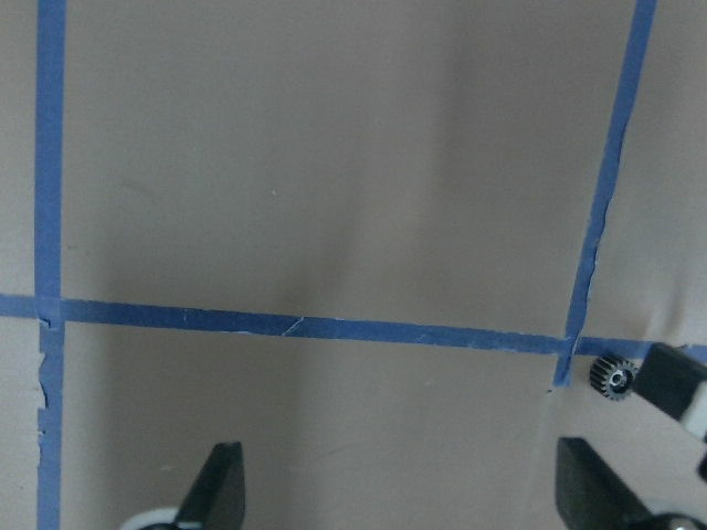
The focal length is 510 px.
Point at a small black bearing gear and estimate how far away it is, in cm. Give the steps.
Position in the image: (612, 374)
Opposite edges: (603, 394), (621, 357)
Apparent span = √((621 - 603)² + (394 - 357)²) = 41 px
Real span ≈ 2.1 cm
Depth = focal length × real span / apparent span = 510 × 2.1 / 41 = 26.1 cm
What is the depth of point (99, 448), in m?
0.23
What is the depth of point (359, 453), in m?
0.26
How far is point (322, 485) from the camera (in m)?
0.26
